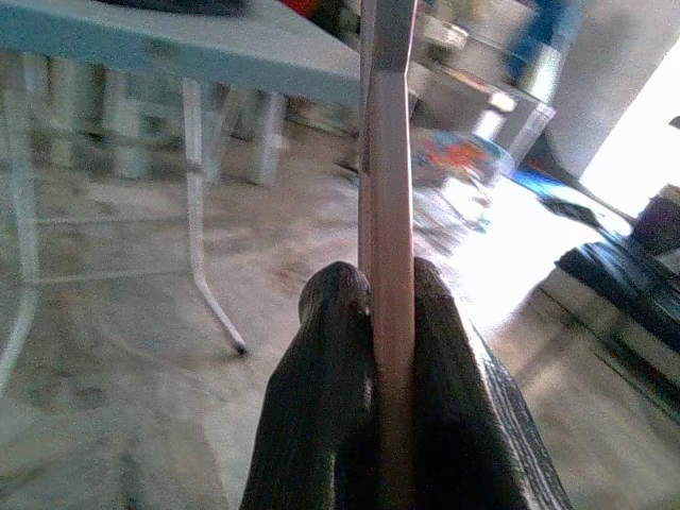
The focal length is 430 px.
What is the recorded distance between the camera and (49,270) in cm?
104.6

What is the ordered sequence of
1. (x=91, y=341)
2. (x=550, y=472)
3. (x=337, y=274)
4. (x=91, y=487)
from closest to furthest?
1. (x=550, y=472)
2. (x=337, y=274)
3. (x=91, y=487)
4. (x=91, y=341)

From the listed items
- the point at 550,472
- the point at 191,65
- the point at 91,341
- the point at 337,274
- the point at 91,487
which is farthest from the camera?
the point at 91,341

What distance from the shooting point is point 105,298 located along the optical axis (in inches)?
40.51

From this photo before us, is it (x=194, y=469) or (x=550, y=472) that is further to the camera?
(x=194, y=469)

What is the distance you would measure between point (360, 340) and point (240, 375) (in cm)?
97.6

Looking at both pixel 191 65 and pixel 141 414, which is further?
pixel 141 414

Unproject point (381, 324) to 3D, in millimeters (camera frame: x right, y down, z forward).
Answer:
(6, 12, 67)

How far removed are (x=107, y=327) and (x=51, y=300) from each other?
14.9 centimetres

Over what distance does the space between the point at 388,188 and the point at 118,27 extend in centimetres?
46.4

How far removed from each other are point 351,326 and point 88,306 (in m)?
1.103

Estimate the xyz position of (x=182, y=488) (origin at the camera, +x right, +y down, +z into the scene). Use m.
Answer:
(-0.289, 0.440, 0.787)

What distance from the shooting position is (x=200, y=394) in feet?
2.990

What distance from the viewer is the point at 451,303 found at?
7.3cm

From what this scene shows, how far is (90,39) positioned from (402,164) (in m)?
0.457

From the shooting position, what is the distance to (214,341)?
1025mm

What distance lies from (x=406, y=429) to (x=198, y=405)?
935 mm

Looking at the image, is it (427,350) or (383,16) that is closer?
(427,350)

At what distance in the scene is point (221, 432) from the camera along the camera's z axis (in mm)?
867

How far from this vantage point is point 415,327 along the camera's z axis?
0.069 meters

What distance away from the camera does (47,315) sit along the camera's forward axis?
0.945 m

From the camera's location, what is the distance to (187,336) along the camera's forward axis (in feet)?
3.320

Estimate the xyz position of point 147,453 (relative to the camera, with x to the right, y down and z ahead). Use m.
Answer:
(-0.364, 0.387, 0.812)
